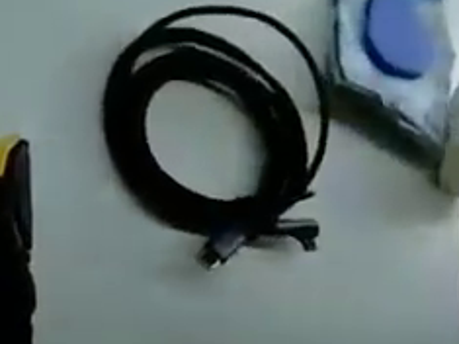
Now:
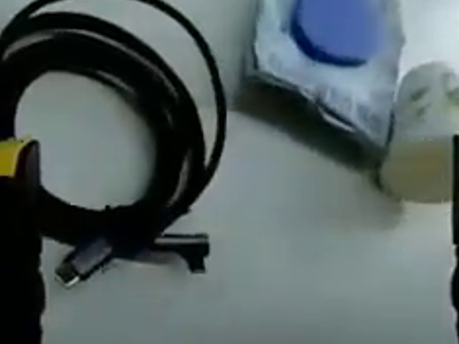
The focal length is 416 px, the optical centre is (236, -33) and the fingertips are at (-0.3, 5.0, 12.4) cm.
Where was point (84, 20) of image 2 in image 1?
[197, 35]
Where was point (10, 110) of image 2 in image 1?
[140, 114]
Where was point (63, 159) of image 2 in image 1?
[185, 156]
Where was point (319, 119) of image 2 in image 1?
[394, 123]
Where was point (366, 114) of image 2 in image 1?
[428, 120]
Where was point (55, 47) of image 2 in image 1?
[176, 60]
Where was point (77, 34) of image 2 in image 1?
[191, 47]
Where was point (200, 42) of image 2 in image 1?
[306, 56]
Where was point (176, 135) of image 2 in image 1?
[282, 137]
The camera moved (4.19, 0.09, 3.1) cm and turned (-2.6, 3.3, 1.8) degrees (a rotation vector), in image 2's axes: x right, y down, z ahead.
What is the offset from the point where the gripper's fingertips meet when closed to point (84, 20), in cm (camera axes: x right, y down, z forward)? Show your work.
Match in image 1: (197, 35)
Lens distortion: too large to triangulate
Estimated depth ≈ 19.3 cm
Right of the camera ≈ -7.4 cm
Down from the camera ≈ 2.6 cm
From the fingertips = (right, down, depth) - fingertips = (-7.4, 2.6, 19.3) - (-0.3, 5.0, 12.4) = (-7.1, -2.4, 6.9) cm
Would the fingertips close on that exact spot? no
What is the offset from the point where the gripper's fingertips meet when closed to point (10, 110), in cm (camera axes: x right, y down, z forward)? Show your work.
Match in image 1: (140, 114)
Lens distortion: too large to triangulate
Estimated depth ≈ 14.6 cm
Right of the camera ≈ -9.3 cm
Down from the camera ≈ 5.9 cm
From the fingertips = (right, down, depth) - fingertips = (-9.3, 5.9, 14.6) - (-0.3, 5.0, 12.4) = (-9.0, 0.9, 2.2) cm
Would the fingertips close on that exact spot? no
